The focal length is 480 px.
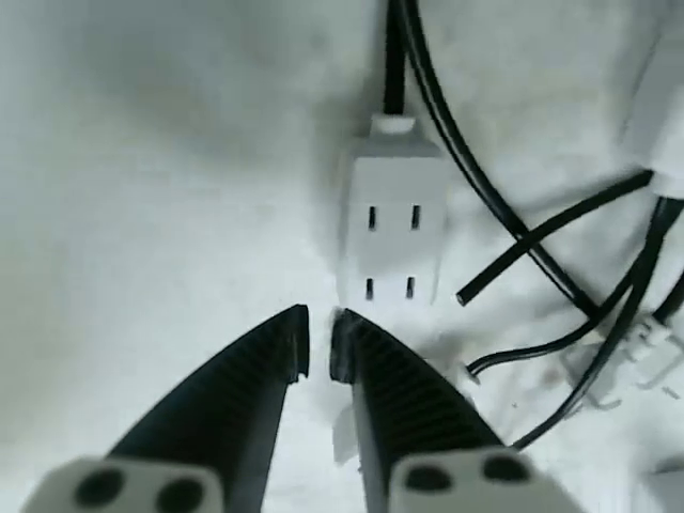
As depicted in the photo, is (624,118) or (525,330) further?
(525,330)

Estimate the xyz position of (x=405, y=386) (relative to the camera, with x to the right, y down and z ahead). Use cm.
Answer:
(1.5, 2.9, 10.2)

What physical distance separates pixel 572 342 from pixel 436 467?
0.406ft

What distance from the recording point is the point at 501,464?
0.251 feet

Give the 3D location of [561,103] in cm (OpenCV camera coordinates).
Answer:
(7.1, -4.6, 15.3)

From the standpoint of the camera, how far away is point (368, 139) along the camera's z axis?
0.15m

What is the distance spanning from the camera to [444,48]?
143 mm

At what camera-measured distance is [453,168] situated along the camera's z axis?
159mm

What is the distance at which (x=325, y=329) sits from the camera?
17.7cm

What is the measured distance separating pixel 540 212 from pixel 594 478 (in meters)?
0.14

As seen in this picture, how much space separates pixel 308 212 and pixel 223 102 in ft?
0.14

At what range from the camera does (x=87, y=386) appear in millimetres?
174

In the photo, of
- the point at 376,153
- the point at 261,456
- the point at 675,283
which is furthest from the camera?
the point at 675,283

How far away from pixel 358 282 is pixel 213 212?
0.168 ft

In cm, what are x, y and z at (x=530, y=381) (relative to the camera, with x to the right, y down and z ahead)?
(8.0, 5.4, 20.0)

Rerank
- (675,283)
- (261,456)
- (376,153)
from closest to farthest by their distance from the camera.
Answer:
(261,456) → (376,153) → (675,283)

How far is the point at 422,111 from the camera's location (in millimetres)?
149

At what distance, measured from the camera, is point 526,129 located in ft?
0.51

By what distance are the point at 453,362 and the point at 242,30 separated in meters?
0.14

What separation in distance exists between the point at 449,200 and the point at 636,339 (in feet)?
0.30

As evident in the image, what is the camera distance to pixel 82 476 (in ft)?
0.23

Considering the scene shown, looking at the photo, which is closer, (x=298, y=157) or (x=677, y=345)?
(x=298, y=157)

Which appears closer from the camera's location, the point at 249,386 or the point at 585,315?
the point at 249,386
